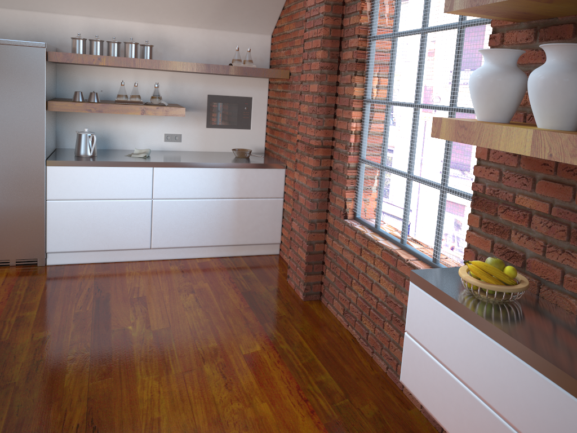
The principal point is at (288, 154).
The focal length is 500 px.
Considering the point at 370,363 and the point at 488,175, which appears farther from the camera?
the point at 370,363

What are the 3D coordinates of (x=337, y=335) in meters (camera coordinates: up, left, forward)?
(-1.16, -0.31, 3.18)

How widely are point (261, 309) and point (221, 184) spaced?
128cm

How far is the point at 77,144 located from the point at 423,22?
2.98 m

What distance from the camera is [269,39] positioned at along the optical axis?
198 inches

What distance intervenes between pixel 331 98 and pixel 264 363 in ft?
5.83

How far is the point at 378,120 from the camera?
3.04m

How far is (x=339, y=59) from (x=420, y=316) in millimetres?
2609

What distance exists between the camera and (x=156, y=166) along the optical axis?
13.6 ft

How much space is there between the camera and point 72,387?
2475 mm

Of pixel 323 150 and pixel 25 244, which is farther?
pixel 25 244

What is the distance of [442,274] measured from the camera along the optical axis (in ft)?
6.36

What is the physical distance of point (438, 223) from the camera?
2.45 m

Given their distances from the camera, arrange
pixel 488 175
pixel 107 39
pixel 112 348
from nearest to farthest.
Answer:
pixel 488 175 → pixel 112 348 → pixel 107 39

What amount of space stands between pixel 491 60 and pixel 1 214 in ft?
12.1

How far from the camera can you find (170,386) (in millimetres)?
2538

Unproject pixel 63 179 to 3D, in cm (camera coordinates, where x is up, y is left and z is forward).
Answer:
(-20, 179, 395)

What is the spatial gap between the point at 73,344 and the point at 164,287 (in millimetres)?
931

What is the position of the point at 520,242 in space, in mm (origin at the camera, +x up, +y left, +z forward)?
(-335, -878, 1878)

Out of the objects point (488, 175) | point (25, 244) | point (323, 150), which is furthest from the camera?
point (25, 244)

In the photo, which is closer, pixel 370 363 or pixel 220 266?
pixel 370 363

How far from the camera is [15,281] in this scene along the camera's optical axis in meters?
3.68

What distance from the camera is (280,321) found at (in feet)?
10.9
